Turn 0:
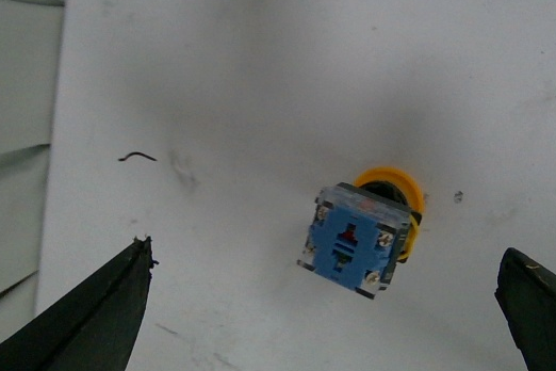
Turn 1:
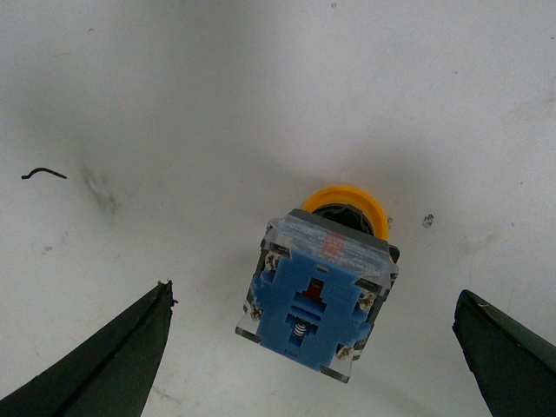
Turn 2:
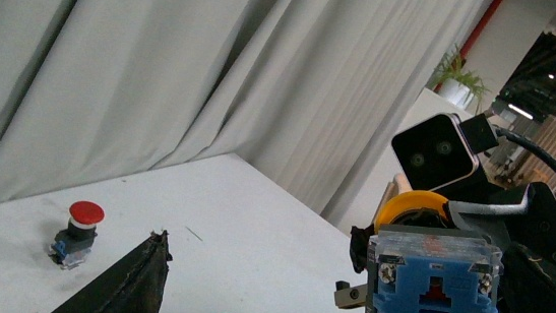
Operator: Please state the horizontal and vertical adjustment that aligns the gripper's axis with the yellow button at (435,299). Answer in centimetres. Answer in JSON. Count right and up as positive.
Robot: {"right_cm": 2.7, "up_cm": -1.4}
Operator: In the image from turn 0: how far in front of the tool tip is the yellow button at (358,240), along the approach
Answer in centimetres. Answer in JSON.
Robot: {"estimate_cm": 4.2}
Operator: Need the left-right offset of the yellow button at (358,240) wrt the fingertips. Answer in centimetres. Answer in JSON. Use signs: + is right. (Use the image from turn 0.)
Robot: {"right_cm": 1.9}
